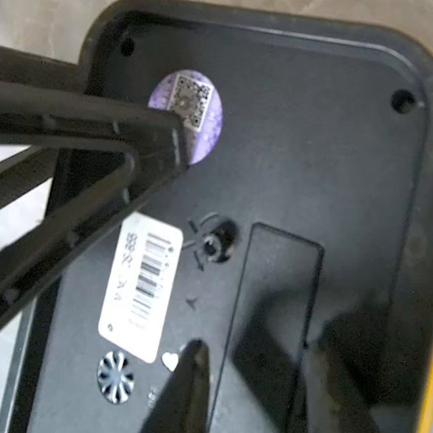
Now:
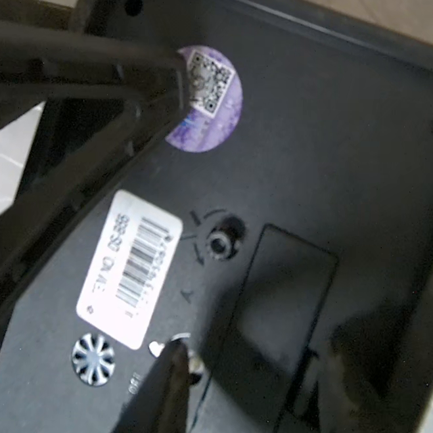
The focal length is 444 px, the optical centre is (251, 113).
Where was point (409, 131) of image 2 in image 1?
moved
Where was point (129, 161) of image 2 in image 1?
moved
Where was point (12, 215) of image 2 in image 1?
moved
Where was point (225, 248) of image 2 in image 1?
moved
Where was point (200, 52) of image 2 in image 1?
moved
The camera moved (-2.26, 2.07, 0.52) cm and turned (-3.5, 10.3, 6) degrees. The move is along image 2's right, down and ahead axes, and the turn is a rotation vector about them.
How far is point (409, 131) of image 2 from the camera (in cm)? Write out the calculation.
Match in image 1: it moved, so can't triangulate
Estimated depth: about 9.2 cm
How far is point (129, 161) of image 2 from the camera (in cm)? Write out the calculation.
Match in image 1: it moved, so can't triangulate
Estimated depth: about 9.4 cm
